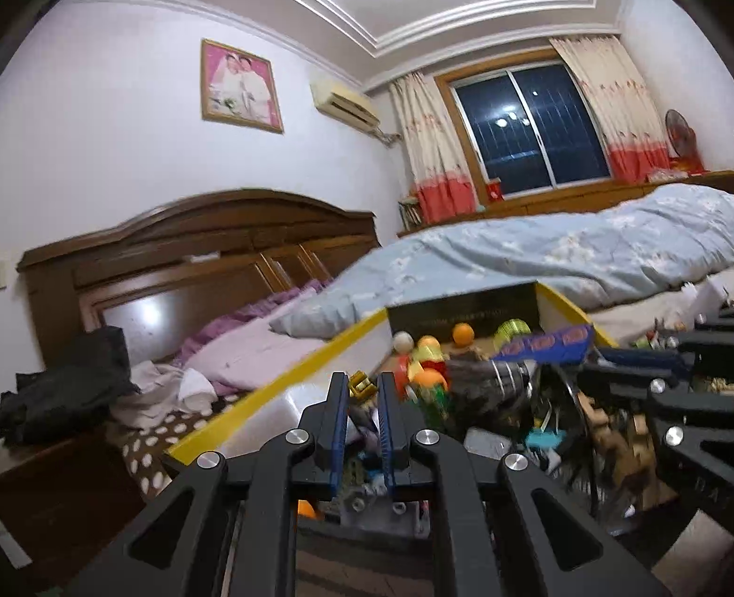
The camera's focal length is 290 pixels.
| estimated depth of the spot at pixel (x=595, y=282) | 447 mm |
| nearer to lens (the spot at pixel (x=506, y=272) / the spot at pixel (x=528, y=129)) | The spot at pixel (x=506, y=272) |
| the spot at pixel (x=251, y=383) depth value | 506 mm |
